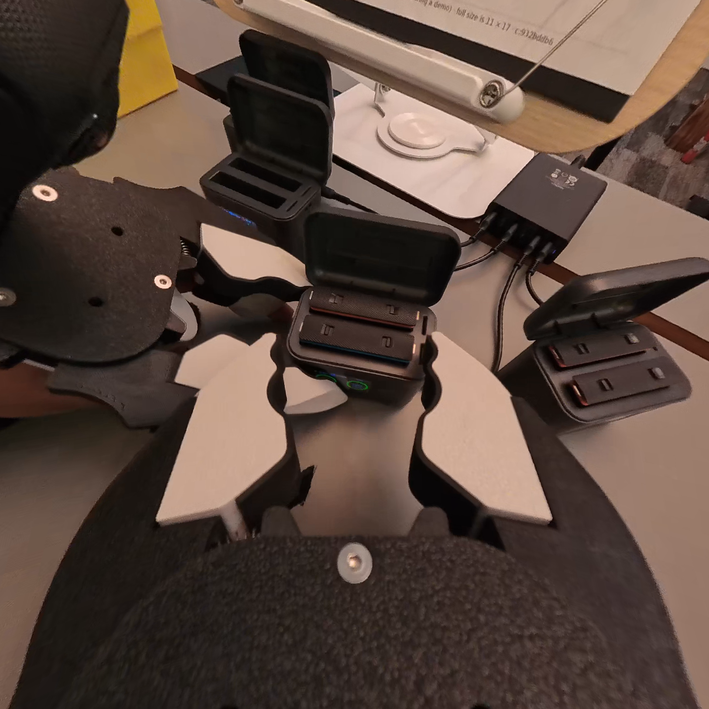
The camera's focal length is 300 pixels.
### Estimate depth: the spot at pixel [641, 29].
13.4 cm

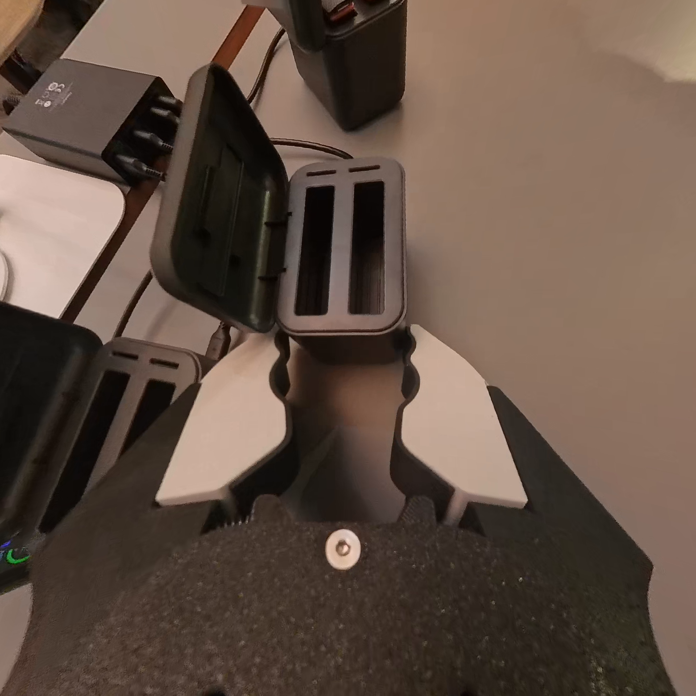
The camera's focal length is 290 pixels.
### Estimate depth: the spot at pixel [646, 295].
13.4 cm

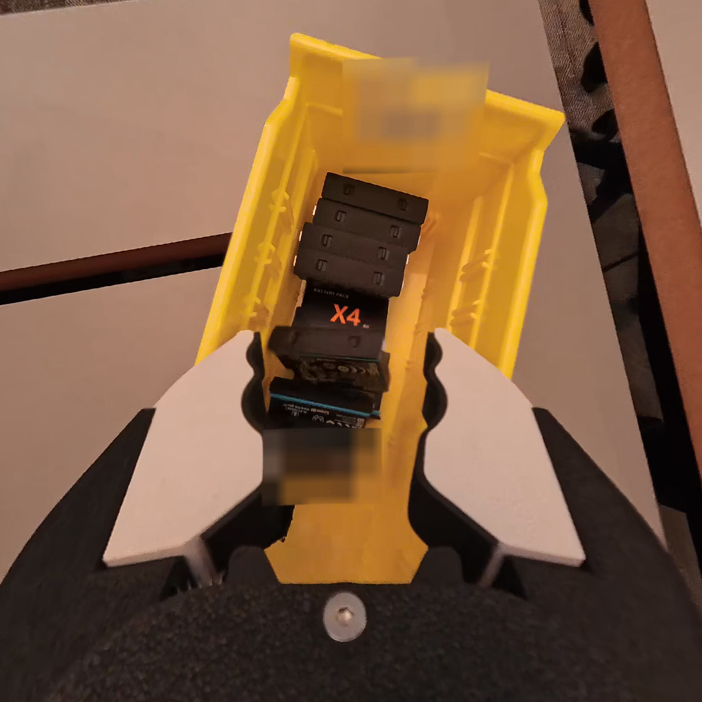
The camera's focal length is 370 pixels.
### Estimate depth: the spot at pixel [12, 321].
21.4 cm

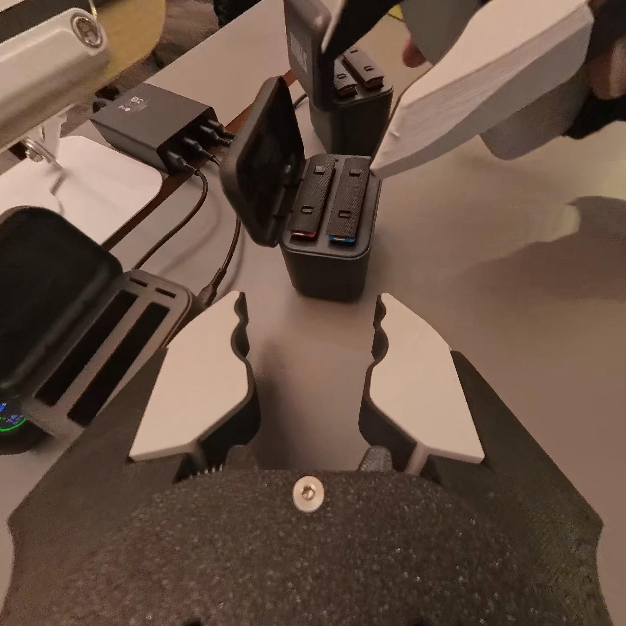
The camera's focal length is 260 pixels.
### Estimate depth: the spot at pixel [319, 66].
15.8 cm

